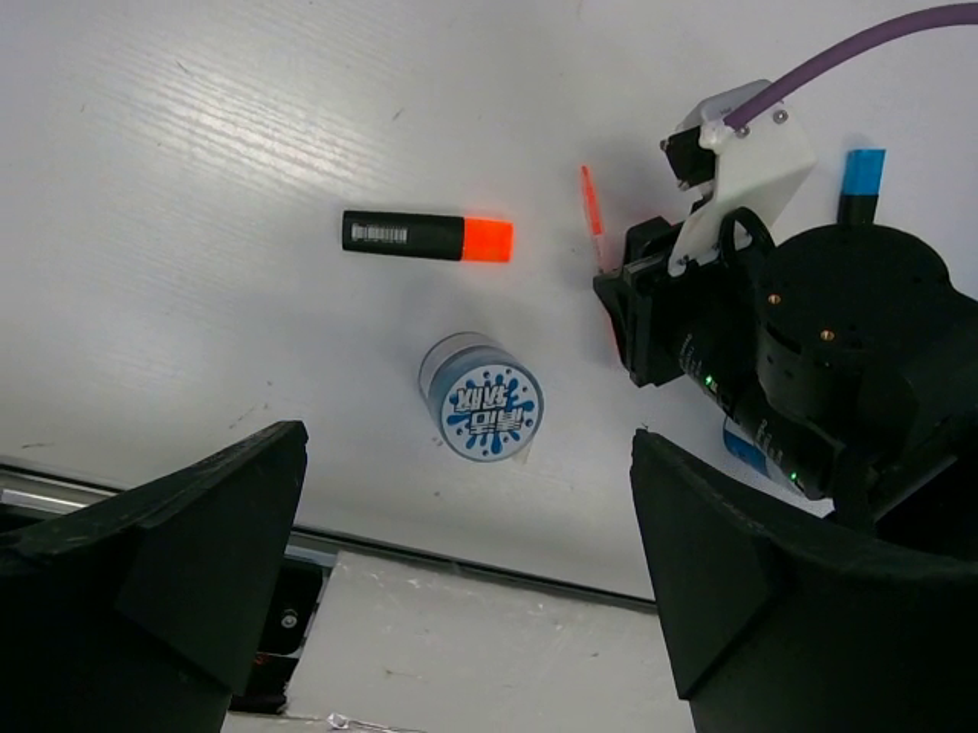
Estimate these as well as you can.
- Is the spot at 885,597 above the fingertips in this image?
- No.
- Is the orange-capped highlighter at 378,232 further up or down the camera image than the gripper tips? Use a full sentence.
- In the camera image, the orange-capped highlighter at 378,232 appears further up.
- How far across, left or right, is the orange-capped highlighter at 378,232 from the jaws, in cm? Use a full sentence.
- To be in line with the orange-capped highlighter at 378,232, the fingertips should slide 6.2 cm to the left.
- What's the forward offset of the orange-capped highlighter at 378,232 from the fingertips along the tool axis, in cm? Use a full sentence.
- Along the gripper's pointing direction, the orange-capped highlighter at 378,232 lies ahead of the fingertips by 20.8 cm.
